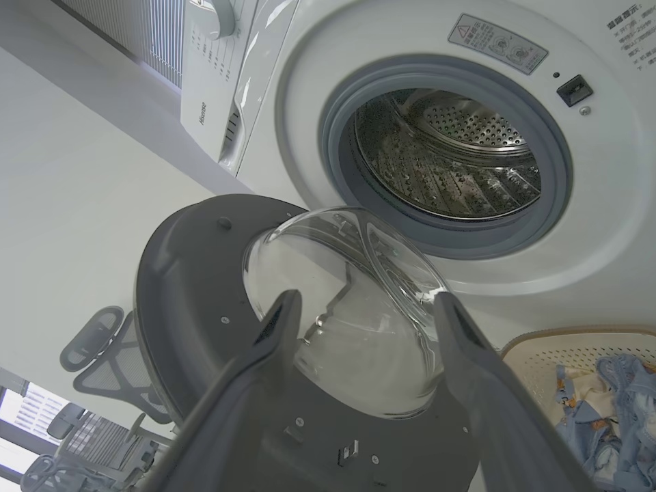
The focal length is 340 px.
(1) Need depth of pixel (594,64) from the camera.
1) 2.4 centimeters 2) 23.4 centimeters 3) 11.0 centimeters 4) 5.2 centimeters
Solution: 2)
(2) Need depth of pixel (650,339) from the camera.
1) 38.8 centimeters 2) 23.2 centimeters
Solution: 1)
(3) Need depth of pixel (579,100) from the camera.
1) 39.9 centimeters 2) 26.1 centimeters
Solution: 2)
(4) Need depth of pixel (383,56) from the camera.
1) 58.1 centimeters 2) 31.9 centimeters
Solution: 2)
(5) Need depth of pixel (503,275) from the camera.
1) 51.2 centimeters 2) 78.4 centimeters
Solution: 1)
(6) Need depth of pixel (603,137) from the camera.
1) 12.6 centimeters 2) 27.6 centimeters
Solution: 2)
